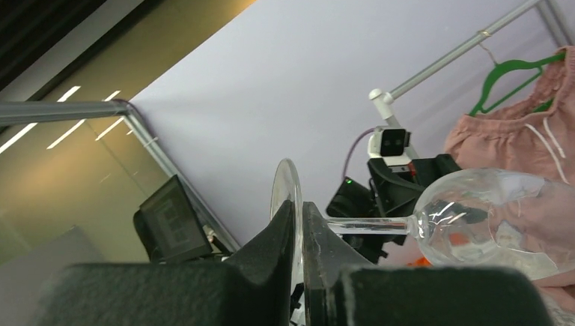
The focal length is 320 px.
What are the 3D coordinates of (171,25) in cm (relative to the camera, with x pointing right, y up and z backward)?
(-82.3, 97.0, -231.5)

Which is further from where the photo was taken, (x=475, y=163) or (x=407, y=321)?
(x=475, y=163)

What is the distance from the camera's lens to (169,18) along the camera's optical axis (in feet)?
7.573

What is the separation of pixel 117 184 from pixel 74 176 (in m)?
0.359

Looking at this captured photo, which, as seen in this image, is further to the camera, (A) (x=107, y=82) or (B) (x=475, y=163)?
(A) (x=107, y=82)

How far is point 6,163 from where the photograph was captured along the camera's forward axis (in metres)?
2.656

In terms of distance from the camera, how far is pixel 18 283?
1926 millimetres

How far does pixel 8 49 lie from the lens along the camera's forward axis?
2088mm

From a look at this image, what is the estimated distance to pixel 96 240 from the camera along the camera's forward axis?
2695 mm

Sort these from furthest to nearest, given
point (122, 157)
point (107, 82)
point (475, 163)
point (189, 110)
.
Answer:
point (122, 157) > point (107, 82) > point (189, 110) > point (475, 163)

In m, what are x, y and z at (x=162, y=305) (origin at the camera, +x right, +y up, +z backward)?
(-0.012, -0.013, -0.031)

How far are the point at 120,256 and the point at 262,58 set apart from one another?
2489 millimetres

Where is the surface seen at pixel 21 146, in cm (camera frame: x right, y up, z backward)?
(-211.1, 13.1, -263.4)

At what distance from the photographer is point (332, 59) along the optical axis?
2.770ft

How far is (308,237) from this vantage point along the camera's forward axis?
0.098m

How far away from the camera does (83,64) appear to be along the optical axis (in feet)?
7.827

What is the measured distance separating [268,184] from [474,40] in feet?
1.959

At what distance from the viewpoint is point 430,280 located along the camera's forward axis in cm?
3.2

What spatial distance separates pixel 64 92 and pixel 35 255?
1.155 m

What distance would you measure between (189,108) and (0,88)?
229.8 centimetres

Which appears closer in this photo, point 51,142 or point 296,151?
point 296,151

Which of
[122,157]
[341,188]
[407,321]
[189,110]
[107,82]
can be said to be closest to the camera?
[407,321]

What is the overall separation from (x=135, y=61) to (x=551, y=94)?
8.049 feet
